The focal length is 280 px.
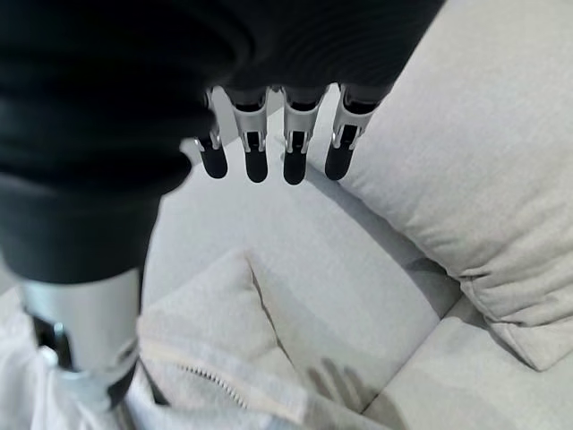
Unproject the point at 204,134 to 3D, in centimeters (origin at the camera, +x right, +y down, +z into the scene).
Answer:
(-1.5, -2.1, 6.2)

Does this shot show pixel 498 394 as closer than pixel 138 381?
No

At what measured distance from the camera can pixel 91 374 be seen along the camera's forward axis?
0.069 m

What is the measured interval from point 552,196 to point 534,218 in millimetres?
26

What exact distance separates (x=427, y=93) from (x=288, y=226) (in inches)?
9.47

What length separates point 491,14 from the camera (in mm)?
284

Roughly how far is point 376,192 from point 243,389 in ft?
0.924

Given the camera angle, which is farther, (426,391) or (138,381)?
(426,391)

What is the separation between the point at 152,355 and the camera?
210mm

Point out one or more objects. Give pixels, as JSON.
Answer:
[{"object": "larger cushion", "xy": [466, 153]}, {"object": "small cushion", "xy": [224, 313]}]

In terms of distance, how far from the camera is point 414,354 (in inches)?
16.66

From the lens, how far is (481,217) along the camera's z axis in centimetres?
31.5

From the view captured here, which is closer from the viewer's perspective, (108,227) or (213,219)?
(108,227)

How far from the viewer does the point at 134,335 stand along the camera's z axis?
0.245ft

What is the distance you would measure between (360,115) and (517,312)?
0.348m

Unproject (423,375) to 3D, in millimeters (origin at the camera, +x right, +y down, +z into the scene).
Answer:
(200, 196, 377)

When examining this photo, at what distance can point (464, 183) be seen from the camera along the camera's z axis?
0.315 m

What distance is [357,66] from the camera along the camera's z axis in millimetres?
73
